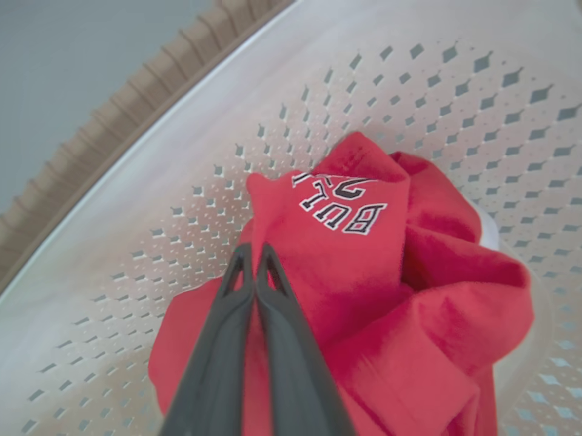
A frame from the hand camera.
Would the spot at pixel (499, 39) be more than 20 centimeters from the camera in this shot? No
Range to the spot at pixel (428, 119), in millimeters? Approx. 163 millimeters
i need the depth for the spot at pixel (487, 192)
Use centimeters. Approx. 17.4 centimeters
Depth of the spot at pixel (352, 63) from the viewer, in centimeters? Approx. 14.1 centimeters
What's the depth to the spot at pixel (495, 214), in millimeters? Approx. 179 millimeters
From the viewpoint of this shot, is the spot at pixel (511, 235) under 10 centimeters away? No
